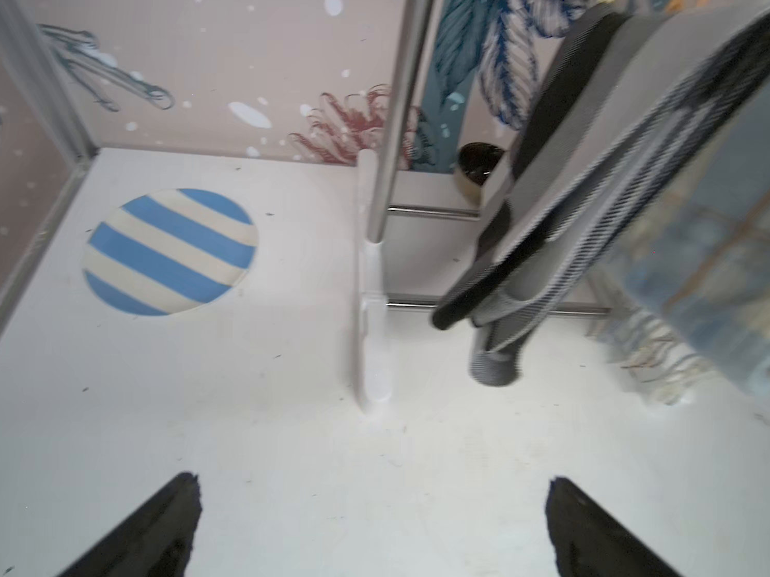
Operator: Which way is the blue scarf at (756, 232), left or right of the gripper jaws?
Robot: right
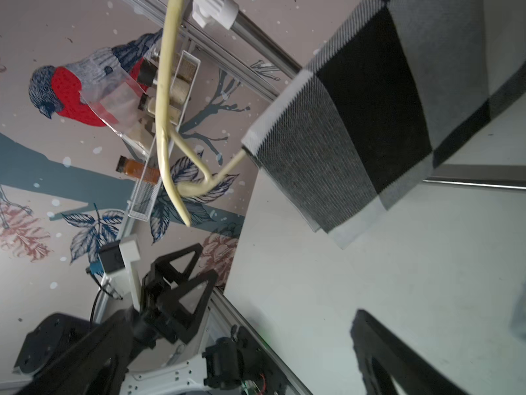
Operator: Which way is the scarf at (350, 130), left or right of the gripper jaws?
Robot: right
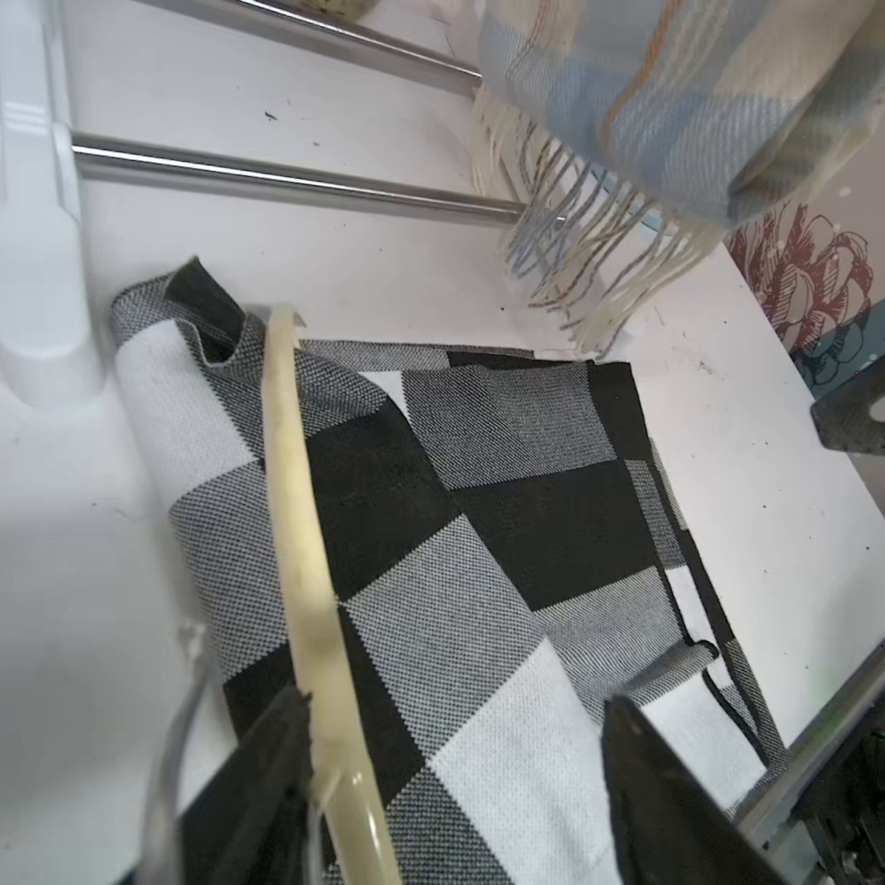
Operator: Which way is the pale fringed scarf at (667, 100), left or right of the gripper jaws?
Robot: right
